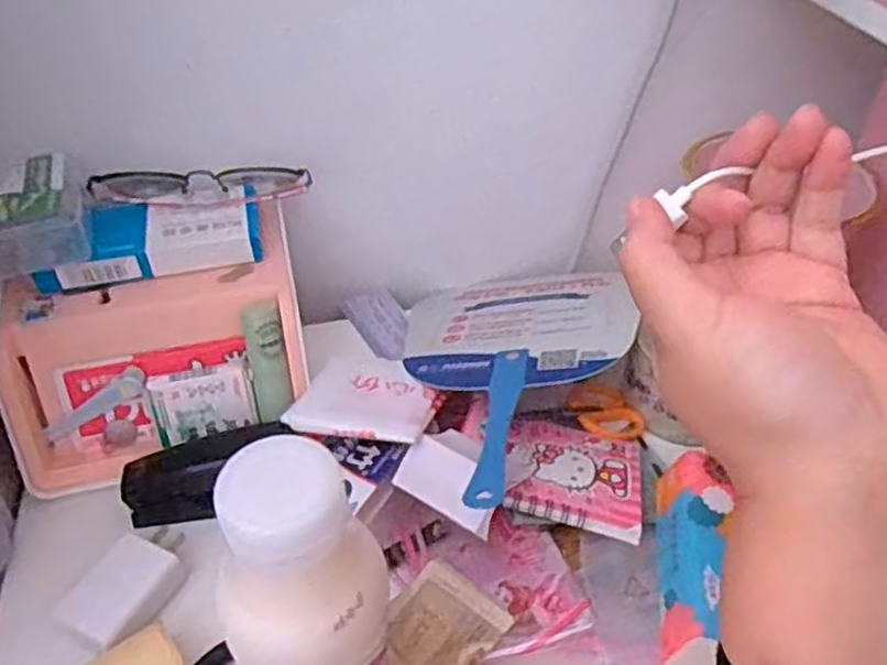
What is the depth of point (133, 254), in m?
0.451
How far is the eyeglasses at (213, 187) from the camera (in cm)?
48.0
